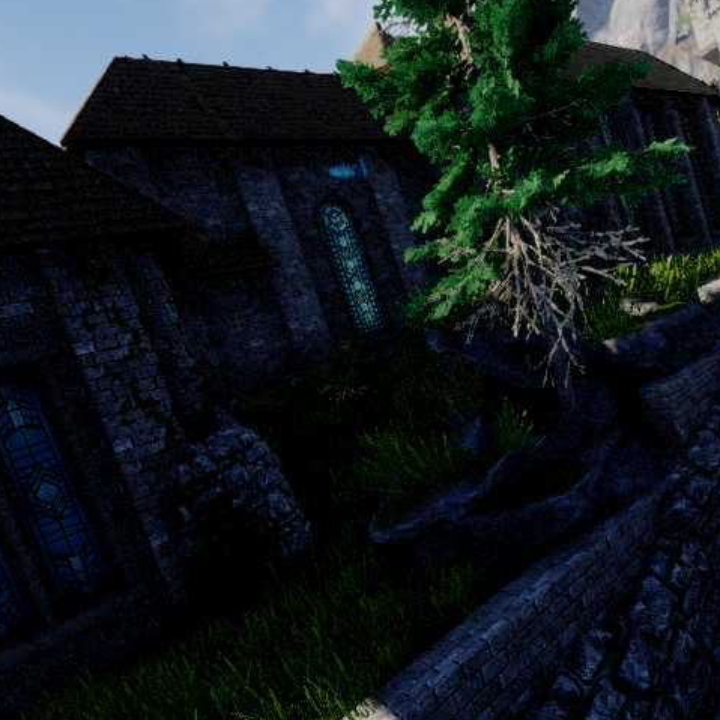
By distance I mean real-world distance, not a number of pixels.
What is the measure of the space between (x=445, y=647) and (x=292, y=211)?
11.1m

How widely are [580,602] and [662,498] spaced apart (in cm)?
226

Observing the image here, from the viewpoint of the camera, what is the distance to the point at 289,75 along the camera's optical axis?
50.9 ft

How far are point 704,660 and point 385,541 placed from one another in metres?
4.39

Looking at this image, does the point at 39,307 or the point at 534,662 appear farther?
the point at 39,307

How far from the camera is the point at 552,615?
5.01 meters

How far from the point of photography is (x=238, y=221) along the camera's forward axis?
12.3 m

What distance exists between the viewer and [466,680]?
433 cm

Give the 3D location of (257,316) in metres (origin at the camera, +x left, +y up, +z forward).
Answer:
(2.42, 1.00, 12.08)

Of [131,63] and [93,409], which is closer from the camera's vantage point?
[93,409]

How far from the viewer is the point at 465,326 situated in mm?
8188

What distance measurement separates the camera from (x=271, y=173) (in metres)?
12.8

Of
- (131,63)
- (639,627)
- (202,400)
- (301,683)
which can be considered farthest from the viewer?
(131,63)

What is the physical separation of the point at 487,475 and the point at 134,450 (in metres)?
5.16

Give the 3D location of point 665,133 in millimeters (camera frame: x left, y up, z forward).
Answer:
(-11192, 8226, 17387)

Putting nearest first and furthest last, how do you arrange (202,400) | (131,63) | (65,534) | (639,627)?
(639,627)
(65,534)
(202,400)
(131,63)

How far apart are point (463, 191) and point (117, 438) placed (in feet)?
22.1

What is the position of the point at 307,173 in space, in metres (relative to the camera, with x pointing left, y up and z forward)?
(1.33, 4.92, 13.52)

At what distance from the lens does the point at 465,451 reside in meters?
5.79

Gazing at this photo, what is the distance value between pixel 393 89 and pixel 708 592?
8581 millimetres

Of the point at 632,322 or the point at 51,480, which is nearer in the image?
the point at 51,480

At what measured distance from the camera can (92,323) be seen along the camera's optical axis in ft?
24.4

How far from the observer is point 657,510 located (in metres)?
6.32
